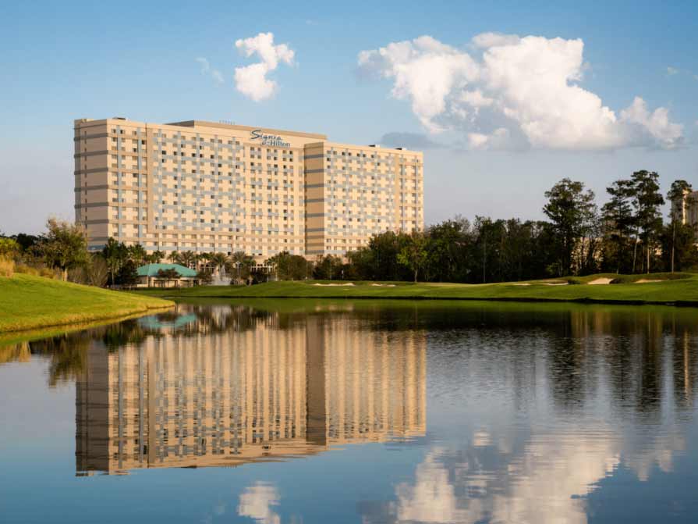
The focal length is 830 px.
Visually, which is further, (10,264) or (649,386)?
(10,264)

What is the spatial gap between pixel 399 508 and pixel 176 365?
18495mm

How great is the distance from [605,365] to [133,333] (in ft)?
85.2

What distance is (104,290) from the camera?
78.5 meters

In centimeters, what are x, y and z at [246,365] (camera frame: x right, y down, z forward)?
(-350, 356, 2855)

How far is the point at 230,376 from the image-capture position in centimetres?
2555

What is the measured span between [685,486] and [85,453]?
33.0ft

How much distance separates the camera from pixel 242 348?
35273 millimetres

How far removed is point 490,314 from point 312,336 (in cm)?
2421

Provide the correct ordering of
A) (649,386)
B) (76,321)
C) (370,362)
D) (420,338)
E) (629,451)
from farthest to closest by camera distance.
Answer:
(76,321) → (420,338) → (370,362) → (649,386) → (629,451)

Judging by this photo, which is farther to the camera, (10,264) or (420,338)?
(10,264)

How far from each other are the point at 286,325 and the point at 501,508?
41670 mm

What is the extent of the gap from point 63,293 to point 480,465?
53.3m

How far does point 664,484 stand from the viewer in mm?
12440

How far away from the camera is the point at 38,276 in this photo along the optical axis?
226 feet

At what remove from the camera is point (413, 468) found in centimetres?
1363

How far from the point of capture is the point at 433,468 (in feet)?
44.5

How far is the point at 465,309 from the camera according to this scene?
72.6 m

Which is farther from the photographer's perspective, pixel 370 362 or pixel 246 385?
pixel 370 362

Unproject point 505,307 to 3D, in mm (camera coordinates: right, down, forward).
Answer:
(14238, 4112, 75880)

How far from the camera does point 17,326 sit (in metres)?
44.4

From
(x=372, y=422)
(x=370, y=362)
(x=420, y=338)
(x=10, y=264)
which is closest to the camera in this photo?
(x=372, y=422)

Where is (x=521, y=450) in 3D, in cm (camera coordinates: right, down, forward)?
(307, 335, 1488)
